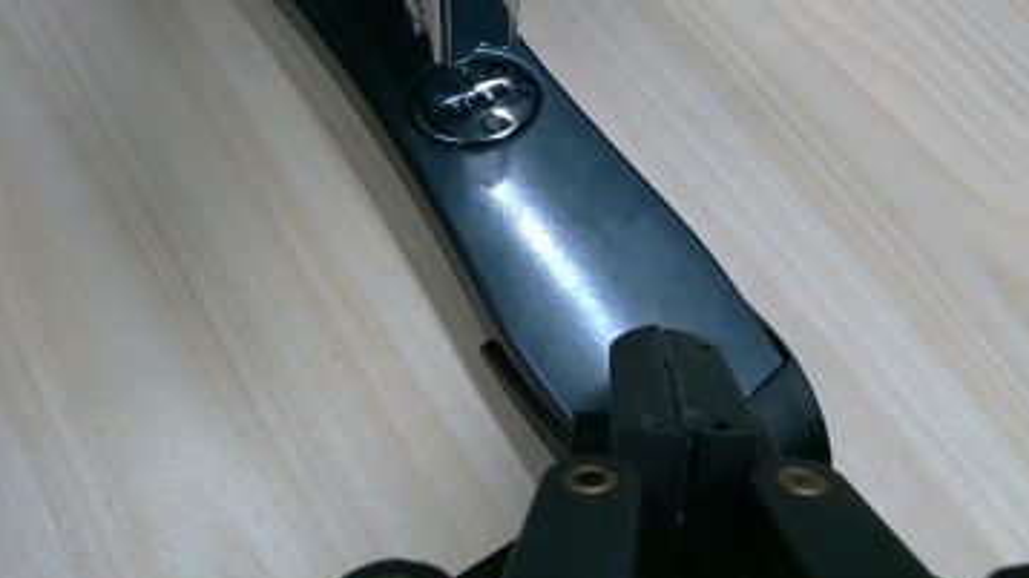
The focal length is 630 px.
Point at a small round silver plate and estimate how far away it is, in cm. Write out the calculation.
Location: (478, 93)
Edge pixels: (415, 99), (538, 99)
Size in pixels = 538 - 415 = 123 px
True size ~ 2.6 cm
Distance = focal length * true size / size in pixels = 630 * 2.6 / 123 = 13.3 cm
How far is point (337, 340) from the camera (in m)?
0.127
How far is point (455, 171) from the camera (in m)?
0.128
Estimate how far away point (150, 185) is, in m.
0.134
